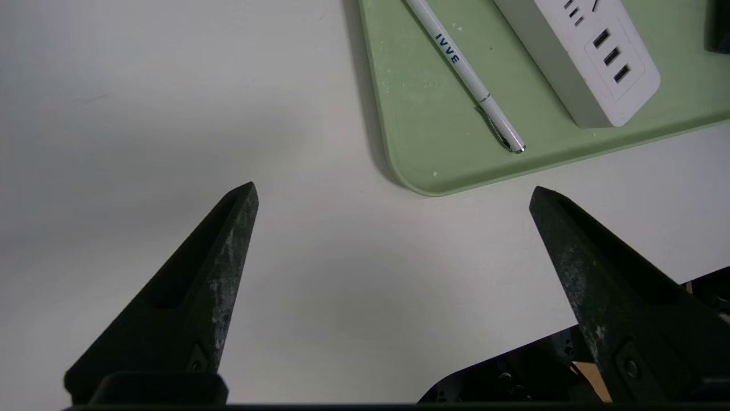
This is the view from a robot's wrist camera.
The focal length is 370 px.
Pixel (399,334) is at a depth of 26.3 centimetres.
The direct distance between pixel (471,260) and pixel (558,59) works out to 14.7 centimetres.
The 3D distance between pixel (605,90) and pixel (246,35) comes to 22.7 centimetres.
Pixel (353,305) appears at a camera distance of 24.9 centimetres.
Along the camera's viewing axis, pixel (272,385) is 24.2 centimetres out.
